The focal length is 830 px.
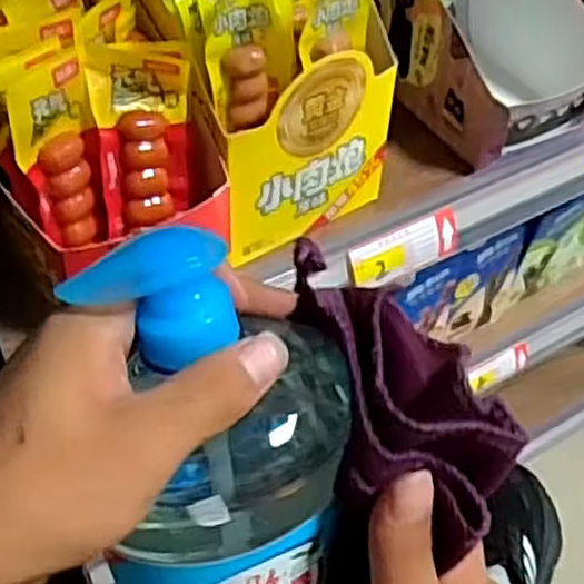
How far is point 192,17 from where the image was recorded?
1.562 ft

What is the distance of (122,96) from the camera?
0.48 meters

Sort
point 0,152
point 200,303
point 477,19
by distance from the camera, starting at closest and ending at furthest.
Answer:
point 200,303, point 0,152, point 477,19

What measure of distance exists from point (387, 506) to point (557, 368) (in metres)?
1.09

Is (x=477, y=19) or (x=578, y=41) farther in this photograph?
(x=477, y=19)

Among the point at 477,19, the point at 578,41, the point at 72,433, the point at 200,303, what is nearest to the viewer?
the point at 72,433

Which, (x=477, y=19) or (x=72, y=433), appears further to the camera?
(x=477, y=19)

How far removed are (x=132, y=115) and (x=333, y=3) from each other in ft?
0.42

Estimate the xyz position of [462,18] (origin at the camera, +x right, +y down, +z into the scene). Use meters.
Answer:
(0.150, -0.240, 0.765)

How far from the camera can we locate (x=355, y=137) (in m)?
0.56

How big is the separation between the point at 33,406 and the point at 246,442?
0.11 meters

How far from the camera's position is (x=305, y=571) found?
32.2 cm

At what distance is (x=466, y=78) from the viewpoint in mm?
616

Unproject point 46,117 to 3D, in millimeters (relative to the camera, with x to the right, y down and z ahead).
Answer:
(-129, -91, 442)

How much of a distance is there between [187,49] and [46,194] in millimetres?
115

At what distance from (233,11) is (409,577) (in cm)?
31.8

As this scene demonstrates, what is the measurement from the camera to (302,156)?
528 mm

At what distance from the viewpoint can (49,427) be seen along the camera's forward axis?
0.826 ft

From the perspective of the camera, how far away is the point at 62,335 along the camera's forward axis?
0.27 metres

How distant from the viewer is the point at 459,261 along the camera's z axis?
0.80 metres

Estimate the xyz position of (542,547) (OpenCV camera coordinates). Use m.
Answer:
(0.263, 0.270, 0.865)

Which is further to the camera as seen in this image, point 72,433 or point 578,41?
point 578,41

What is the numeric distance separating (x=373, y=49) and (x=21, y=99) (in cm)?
23.0
